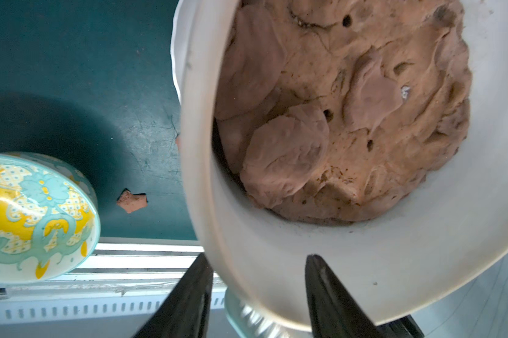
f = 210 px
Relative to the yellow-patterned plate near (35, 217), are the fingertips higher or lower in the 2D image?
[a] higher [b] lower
b
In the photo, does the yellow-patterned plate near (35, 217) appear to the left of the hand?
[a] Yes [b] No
a
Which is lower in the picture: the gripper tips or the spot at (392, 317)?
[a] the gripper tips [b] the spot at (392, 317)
b
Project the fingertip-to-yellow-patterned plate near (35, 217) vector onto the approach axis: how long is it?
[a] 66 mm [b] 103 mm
b
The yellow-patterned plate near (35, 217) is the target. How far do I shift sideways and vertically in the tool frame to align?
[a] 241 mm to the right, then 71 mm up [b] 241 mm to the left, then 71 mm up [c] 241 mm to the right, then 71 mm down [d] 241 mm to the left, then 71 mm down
d
